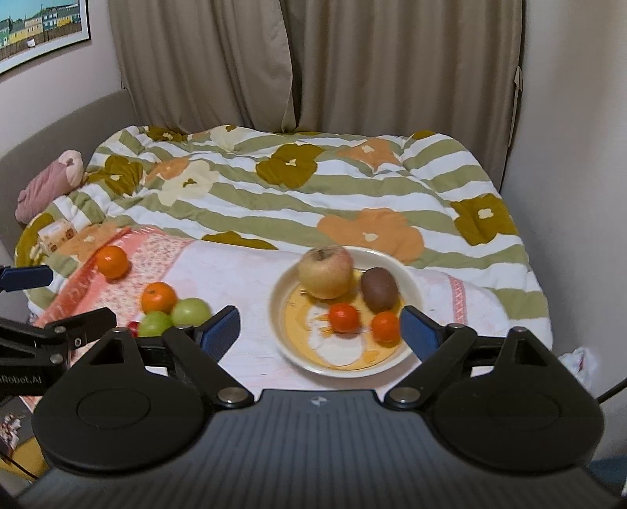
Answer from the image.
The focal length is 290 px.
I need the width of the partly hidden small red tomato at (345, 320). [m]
Roughly 0.036 m.
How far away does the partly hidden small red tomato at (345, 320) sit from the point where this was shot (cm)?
It's about 33.1 cm away.
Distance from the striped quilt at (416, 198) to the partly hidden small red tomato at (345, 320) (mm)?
About 609 mm.
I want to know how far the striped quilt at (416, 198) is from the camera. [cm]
Roughly 83.4 cm.
